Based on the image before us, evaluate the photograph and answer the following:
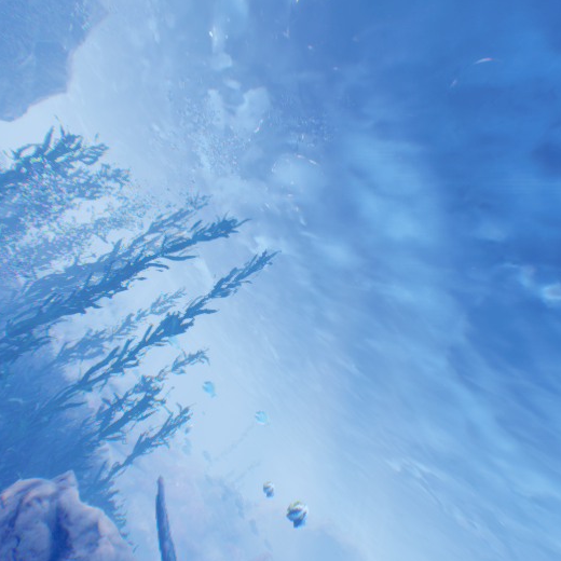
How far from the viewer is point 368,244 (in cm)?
1336

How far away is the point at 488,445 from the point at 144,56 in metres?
25.2

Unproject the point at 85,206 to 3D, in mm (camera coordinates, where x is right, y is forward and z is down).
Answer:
(-42326, 74432, -15992)

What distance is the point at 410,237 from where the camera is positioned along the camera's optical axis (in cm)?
1166

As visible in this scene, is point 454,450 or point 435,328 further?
point 454,450

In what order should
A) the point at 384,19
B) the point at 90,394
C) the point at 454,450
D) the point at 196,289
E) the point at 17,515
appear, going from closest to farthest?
1. the point at 17,515
2. the point at 384,19
3. the point at 454,450
4. the point at 90,394
5. the point at 196,289

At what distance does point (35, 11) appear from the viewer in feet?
36.9

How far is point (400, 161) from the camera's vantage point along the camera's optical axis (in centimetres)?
1041

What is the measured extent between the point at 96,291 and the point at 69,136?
3.94m

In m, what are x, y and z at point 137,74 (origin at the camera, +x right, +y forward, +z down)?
(-8.53, 20.70, -12.22)

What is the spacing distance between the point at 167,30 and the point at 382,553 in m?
51.0

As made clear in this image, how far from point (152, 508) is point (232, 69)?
79.0 ft

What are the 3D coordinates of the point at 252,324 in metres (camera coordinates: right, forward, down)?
(-2.39, 29.55, 3.78)

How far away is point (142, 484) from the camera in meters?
21.2

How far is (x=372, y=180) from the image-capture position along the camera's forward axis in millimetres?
11582

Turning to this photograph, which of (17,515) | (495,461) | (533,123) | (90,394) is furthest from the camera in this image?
(90,394)

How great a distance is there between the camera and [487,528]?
1797cm

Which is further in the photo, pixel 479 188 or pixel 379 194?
pixel 379 194

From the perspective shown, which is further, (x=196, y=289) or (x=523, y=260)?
(x=196, y=289)

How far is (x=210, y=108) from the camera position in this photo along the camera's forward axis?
16629 millimetres

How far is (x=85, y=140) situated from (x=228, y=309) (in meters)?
27.2

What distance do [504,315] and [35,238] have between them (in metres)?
31.7

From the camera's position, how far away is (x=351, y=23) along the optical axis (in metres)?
9.36
